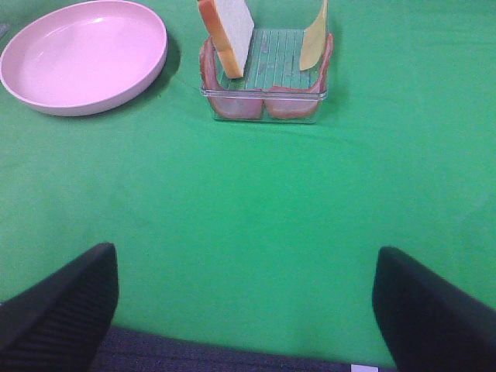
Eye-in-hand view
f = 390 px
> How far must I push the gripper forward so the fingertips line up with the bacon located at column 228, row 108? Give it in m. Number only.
0.317
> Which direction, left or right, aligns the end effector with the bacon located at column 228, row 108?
left
